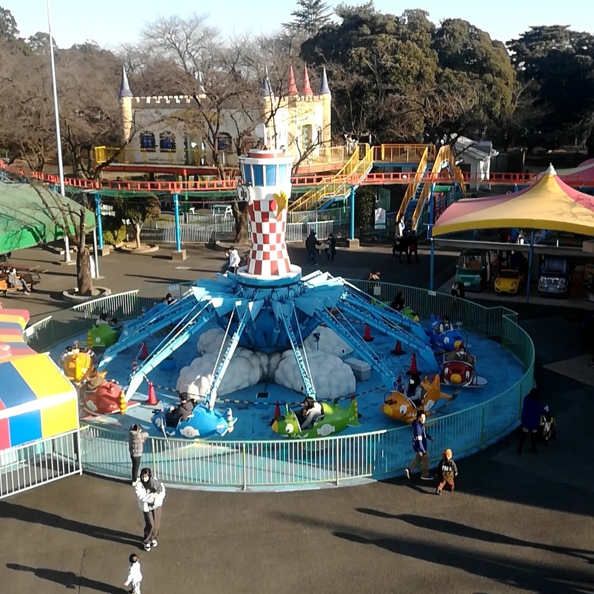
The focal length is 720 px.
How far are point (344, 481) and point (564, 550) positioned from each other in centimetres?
363

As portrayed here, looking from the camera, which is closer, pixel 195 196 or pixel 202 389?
pixel 202 389

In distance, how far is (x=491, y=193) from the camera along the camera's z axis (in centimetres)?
4703

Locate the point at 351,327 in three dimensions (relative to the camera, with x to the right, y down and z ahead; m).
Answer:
(1.26, 0.71, 16.78)

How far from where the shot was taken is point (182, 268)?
29.5 m

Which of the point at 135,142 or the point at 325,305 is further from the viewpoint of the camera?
the point at 135,142

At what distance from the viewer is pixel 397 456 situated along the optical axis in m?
12.9

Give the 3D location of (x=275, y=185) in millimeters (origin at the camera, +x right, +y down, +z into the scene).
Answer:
(-477, -2447, 15828)

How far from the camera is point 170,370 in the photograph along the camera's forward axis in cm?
1777

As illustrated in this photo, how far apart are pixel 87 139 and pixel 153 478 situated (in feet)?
109

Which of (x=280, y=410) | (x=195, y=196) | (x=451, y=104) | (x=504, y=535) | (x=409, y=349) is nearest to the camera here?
(x=504, y=535)

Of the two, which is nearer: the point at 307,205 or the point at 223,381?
the point at 223,381

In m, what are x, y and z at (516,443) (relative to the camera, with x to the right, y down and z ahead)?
(4.14, 2.76, 13.61)

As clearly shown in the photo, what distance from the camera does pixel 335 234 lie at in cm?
3506

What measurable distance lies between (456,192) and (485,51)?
1706cm

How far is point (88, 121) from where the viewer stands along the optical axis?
40.5m

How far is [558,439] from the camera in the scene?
543 inches

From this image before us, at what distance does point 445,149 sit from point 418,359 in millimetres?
21031

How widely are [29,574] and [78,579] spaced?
714 mm

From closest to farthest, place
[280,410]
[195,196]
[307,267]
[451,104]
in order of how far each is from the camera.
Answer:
[280,410]
[307,267]
[195,196]
[451,104]

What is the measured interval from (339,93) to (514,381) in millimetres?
34804

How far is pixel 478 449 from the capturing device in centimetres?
1338

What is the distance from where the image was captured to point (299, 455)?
12.9 m
